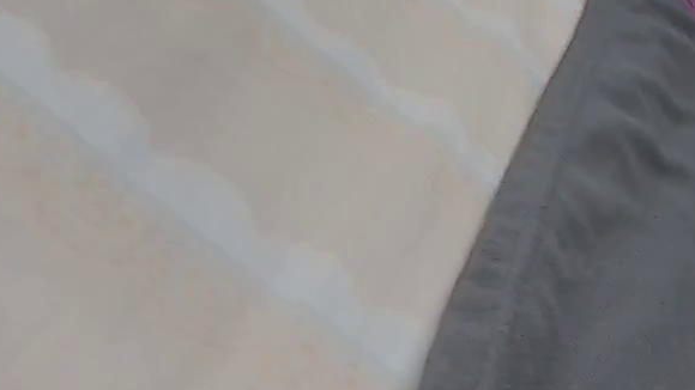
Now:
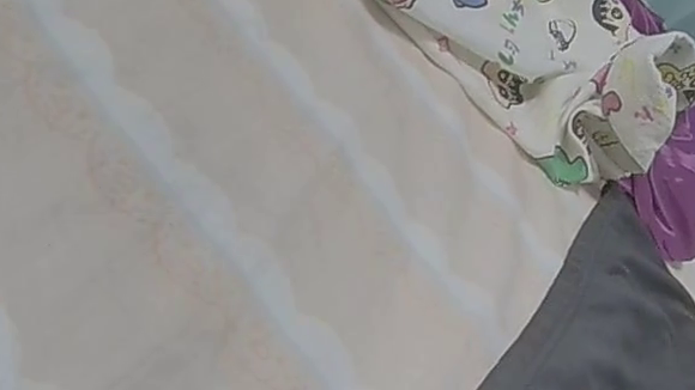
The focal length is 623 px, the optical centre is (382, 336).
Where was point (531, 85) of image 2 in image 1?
out of view
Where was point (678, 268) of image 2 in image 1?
out of view
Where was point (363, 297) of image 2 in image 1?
[379, 13]
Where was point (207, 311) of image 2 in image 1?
[226, 20]
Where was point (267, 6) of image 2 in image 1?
out of view
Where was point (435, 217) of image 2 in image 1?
out of view
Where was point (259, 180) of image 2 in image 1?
out of view
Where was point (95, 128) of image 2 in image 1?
out of view
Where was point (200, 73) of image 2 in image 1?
out of view
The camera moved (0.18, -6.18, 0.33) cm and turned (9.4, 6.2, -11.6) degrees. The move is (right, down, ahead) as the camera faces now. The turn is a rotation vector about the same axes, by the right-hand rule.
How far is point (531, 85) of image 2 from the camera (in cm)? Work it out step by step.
Match in image 1: out of view, so can't triangulate
Depth ≈ 34.3 cm
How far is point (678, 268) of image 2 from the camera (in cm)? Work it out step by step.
Match in image 1: out of view, so can't triangulate
Depth ≈ 46.0 cm
